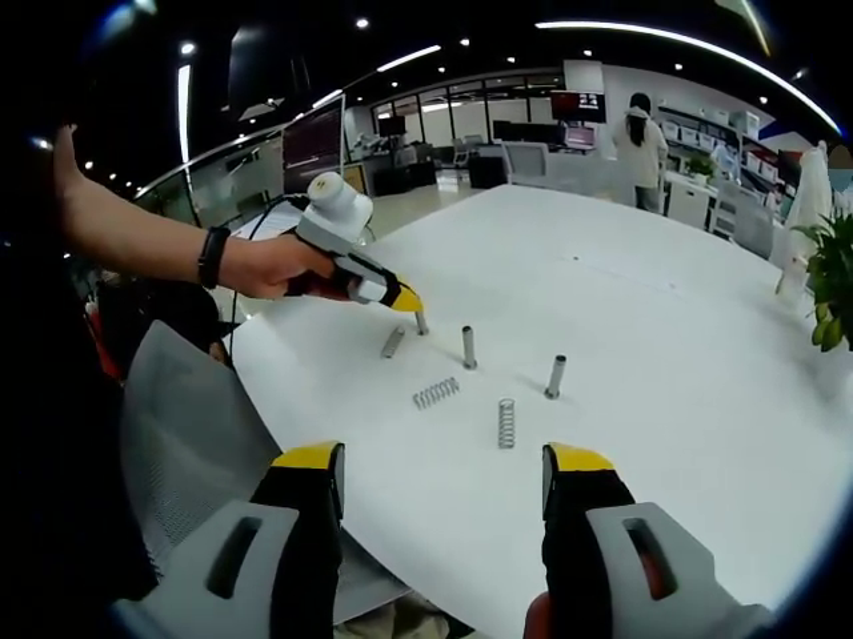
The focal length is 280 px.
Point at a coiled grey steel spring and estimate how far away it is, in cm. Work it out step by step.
Location: (440, 392)
Edge pixels: (415, 404), (456, 382)
Size in the image = √((456 − 415)² + (404 − 382)²) = 47 px
Real size ≈ 5.4 cm
Distance = focal length × real size / size in the image = 280 × 5.4 / 47 = 32.2 cm
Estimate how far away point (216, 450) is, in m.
0.23
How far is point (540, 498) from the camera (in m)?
0.20
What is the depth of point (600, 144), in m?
2.29
